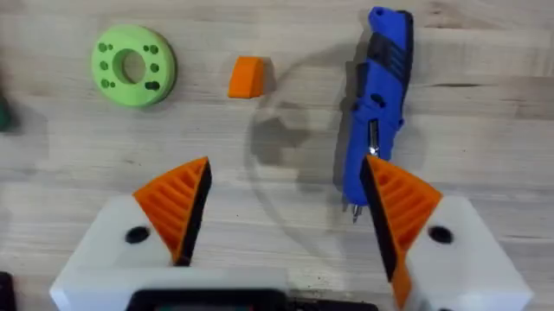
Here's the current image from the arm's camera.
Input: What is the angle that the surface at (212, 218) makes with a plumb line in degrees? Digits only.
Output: 90
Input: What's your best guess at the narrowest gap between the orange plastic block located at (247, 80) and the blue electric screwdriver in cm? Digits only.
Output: 9.4
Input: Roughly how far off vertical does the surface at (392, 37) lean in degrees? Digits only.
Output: 82
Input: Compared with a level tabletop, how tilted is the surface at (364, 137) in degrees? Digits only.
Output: 26
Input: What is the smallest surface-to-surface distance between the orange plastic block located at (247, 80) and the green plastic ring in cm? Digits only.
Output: 8.1
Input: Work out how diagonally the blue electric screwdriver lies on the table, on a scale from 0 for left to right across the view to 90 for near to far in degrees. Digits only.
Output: 84
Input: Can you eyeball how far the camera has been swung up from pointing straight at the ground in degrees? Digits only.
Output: 13
